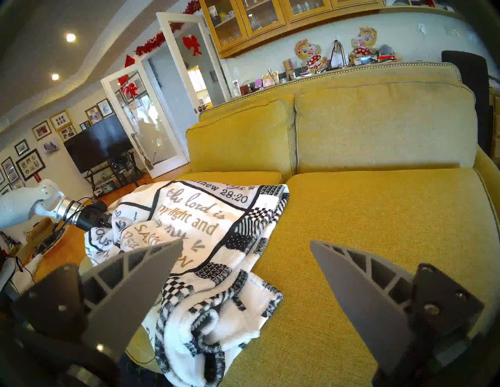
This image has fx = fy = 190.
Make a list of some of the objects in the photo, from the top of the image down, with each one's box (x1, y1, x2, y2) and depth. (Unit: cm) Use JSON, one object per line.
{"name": "red tinsel garland", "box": [135, 0, 201, 56], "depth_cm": 193.7}
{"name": "white glass door", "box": [148, 12, 230, 122], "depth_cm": 220.0}
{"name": "red bow", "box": [182, 36, 202, 56], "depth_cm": 195.9}
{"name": "gingerbread figure decoration", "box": [295, 39, 327, 74], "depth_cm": 183.8}
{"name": "white glass door", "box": [101, 61, 188, 178], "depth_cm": 322.3}
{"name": "yellow sofa", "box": [181, 63, 500, 387], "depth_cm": 54.3}
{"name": "framed picture", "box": [97, 99, 114, 118], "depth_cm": 384.5}
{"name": "framed picture", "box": [85, 105, 103, 125], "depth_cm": 388.3}
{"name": "black flat-screen television", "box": [64, 115, 133, 173], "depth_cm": 371.5}
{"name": "framed picture", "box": [58, 125, 77, 142], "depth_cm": 367.2}
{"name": "black TV stand", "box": [84, 150, 142, 198], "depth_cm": 375.9}

